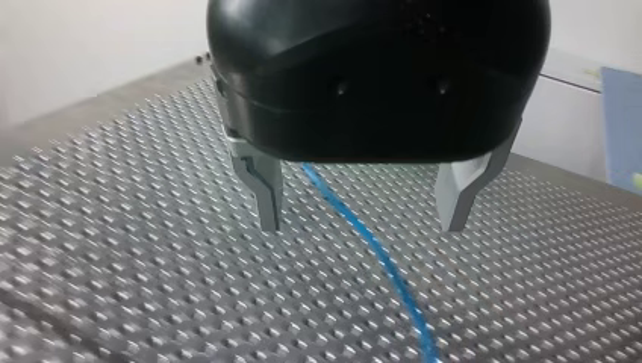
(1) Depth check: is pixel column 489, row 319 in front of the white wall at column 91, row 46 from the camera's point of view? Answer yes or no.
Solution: yes
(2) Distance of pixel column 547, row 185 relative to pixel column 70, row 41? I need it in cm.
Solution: Roughly 138.8 cm in a straight line.
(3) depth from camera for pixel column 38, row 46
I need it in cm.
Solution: Its depth is about 143.5 cm.
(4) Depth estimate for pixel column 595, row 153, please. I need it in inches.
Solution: Estimated at 40.0 in.
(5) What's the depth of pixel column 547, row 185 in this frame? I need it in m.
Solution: Roughly 0.608 m.
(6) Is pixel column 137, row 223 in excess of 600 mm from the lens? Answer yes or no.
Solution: no
